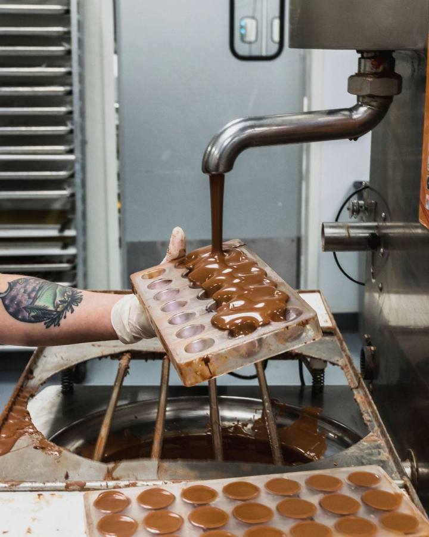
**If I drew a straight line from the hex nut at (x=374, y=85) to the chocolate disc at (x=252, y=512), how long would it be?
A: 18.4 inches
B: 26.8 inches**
A

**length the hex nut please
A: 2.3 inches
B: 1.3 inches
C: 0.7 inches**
A

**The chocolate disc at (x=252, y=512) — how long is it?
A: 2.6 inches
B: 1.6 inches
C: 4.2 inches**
B

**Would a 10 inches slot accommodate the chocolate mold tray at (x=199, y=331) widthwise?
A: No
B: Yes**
B

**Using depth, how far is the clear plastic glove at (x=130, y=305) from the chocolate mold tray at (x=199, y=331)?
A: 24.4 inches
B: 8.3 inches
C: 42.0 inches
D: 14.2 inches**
B

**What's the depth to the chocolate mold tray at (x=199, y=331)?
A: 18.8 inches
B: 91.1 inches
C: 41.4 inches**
C

